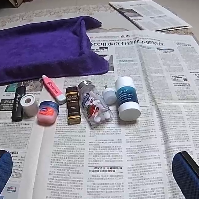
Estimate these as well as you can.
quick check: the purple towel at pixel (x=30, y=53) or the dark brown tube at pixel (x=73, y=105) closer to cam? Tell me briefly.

That would be the dark brown tube.

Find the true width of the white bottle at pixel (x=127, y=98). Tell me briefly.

Something like 3.5 cm.

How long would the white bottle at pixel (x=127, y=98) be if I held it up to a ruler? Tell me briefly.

My estimate is 8.2 cm.

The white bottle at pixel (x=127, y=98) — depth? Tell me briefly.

Estimated at 30.2 cm.

